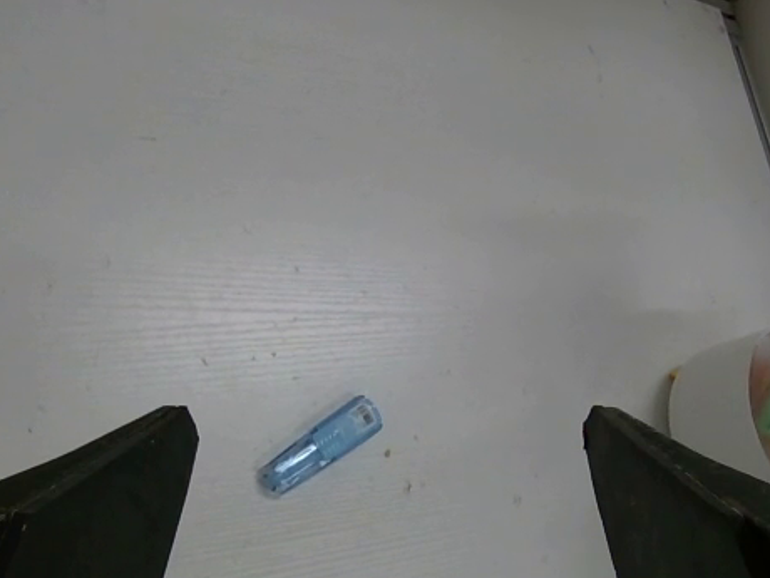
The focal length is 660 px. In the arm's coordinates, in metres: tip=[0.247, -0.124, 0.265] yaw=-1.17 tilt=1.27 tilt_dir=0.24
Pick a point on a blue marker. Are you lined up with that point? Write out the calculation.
Blue marker: at (352, 423)
Where the gripper would land if it went straight down: (187, 514)
Gap right in the image ≈ 0.091 m
Gap up in the image ≈ 0.059 m
Image right, in the arm's axes = (cos(yaw), sin(yaw)) = (cos(-1.17), sin(-1.17)) = (0.390, -0.921)
Image up, in the arm's axes = (-sin(yaw), cos(yaw)) = (0.921, 0.390)
Move = gap right × image right + gap up × image up = 0.091 × (0.390, -0.921) + 0.059 × (0.921, 0.390) = (0.090, -0.061) m
New position = tip + move = (0.247, -0.124) + (0.090, -0.061) = (0.337, -0.185) m
Length of the move = √(0.090² + (-0.061)²) = 0.109 m
Lined up (within 0.02 m)? 0.109 ≥ 0.02, so no
